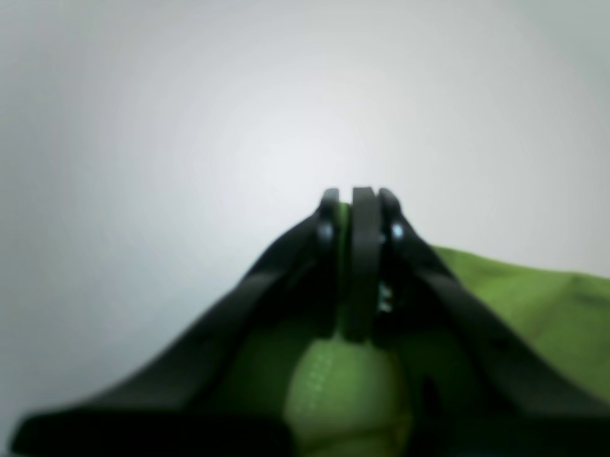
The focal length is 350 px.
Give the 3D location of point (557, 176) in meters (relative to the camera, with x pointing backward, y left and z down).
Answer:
(-0.136, -0.109, -0.023)

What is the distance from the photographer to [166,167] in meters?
0.13

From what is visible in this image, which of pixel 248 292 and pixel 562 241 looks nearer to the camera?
pixel 248 292

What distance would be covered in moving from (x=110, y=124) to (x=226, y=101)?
1.63 inches

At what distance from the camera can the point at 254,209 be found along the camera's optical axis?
0.13m

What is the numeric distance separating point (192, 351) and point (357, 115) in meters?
0.11

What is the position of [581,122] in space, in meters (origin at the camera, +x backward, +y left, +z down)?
(-0.143, -0.127, -0.049)

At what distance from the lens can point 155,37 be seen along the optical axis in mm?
145

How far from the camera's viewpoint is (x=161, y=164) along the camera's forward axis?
0.13 meters

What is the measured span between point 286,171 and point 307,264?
0.174ft

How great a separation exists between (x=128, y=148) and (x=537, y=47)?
0.18 m

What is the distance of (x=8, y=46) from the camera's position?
0.464 feet

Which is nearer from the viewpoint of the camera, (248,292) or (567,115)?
(248,292)

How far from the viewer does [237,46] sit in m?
0.14

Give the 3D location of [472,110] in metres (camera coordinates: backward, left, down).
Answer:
(-0.142, -0.073, -0.051)

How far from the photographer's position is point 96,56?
5.59 inches

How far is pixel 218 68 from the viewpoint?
0.468ft

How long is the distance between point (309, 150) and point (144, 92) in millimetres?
65

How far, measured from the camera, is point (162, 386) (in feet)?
0.18

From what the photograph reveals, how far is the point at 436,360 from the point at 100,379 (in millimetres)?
102
